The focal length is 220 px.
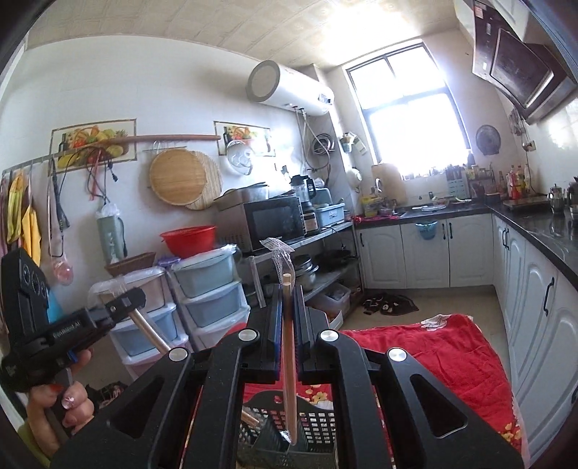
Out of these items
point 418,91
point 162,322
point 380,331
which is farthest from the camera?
point 418,91

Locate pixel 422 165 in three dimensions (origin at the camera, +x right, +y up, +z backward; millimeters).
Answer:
(1417, 749, -1914)

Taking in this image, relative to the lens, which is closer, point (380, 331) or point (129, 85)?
point (380, 331)

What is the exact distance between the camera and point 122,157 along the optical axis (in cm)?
94.3

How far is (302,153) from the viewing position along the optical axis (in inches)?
83.71

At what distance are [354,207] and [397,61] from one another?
1917mm

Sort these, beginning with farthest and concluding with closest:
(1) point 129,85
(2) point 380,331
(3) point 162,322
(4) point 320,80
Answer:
(4) point 320,80 > (1) point 129,85 > (3) point 162,322 > (2) point 380,331

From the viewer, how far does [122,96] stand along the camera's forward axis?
0.900m

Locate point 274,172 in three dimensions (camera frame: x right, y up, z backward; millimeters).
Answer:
(-106, 543, -1813)

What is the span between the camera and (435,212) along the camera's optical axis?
1458 millimetres

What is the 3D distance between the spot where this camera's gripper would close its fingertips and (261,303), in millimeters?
1033

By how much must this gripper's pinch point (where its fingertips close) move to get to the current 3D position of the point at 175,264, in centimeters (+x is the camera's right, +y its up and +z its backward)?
(-47.1, -8.0, -72.2)

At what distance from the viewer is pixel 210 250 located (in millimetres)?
1039

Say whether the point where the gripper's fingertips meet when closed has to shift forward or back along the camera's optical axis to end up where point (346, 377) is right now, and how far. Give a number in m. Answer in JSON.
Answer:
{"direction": "back", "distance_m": 0.072}

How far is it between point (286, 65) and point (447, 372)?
2.854 metres

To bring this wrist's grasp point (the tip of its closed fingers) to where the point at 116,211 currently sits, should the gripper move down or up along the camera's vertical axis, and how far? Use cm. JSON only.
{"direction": "up", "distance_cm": 16.8}

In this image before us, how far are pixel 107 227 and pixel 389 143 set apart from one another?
2598mm

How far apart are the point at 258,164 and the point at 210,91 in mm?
746

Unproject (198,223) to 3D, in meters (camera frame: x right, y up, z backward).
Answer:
(-0.541, 0.086, -1.289)

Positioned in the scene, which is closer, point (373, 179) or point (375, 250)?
point (375, 250)

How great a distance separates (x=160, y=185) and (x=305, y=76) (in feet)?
5.209

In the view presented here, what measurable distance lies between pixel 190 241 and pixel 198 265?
13.1 centimetres

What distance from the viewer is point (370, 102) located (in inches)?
83.85

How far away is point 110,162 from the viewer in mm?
886

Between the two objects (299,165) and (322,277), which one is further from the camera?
(299,165)

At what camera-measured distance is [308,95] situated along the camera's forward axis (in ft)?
5.619

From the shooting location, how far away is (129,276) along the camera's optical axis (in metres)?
0.710
